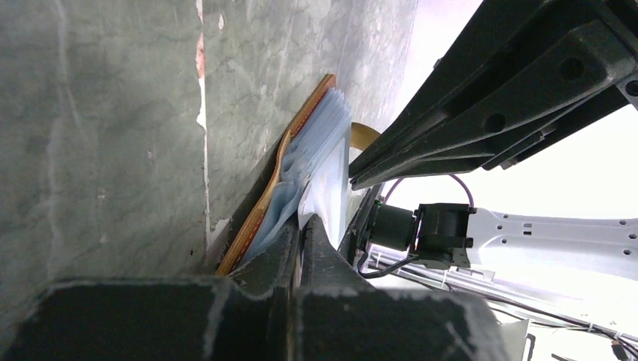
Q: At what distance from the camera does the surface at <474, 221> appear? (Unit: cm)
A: About 41.8 cm.
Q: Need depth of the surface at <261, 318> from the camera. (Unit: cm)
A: About 4.6 cm.
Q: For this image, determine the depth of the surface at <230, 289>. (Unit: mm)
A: About 37 mm.
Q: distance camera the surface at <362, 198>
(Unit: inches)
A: About 17.3 in.
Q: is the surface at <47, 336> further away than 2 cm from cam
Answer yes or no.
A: Yes.
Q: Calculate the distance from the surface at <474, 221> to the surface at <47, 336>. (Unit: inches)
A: About 17.8 in.
